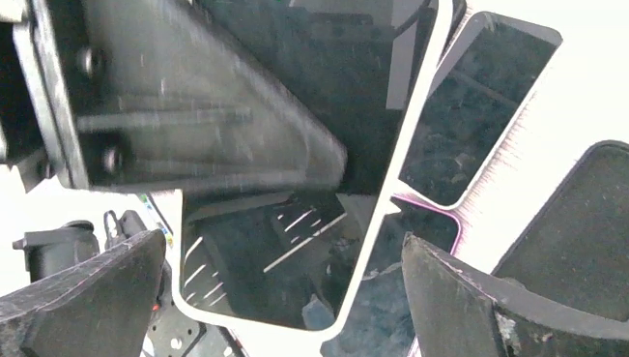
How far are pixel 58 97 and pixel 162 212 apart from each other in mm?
406

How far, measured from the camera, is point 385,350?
31.9 centimetres

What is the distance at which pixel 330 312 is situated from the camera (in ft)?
0.579

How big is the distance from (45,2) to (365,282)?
29.4cm

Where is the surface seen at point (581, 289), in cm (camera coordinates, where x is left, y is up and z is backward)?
(-16.4, -6.9, -26.4)

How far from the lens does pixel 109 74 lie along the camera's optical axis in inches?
4.62

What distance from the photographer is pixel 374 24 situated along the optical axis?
120 mm

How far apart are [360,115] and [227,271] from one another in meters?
0.086

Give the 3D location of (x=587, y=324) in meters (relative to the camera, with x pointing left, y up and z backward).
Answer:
(-0.047, -0.025, -0.074)

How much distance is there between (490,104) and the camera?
31.4 centimetres

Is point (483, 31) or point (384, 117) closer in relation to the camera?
point (384, 117)

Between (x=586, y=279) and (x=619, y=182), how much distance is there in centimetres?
6.4

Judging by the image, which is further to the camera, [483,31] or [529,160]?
[483,31]

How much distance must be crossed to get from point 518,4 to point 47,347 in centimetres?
35.9

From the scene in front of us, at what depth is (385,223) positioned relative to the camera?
33.8cm

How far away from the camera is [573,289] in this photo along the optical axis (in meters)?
0.266

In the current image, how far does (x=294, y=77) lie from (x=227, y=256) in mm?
79

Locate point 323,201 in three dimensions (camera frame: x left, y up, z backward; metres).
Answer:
(-0.003, -0.009, -0.153)

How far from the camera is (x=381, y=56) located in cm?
12.4

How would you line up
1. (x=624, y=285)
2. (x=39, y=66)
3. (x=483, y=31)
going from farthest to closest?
(x=483, y=31)
(x=624, y=285)
(x=39, y=66)

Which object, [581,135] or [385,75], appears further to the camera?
[581,135]

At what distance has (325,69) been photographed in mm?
126

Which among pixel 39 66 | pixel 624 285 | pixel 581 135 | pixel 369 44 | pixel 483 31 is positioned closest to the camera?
pixel 39 66
